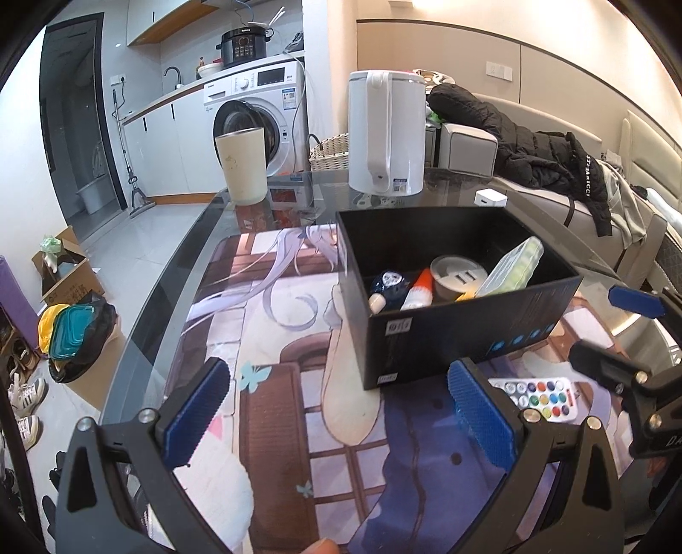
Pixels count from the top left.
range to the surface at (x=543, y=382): 14.3 centimeters
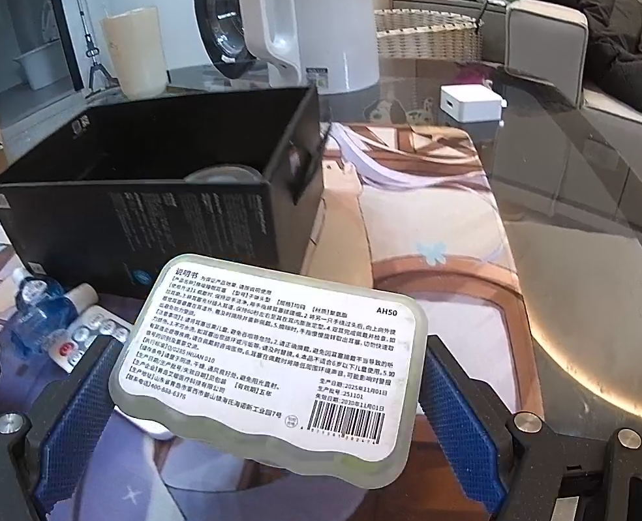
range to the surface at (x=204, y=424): 8.7 centimeters
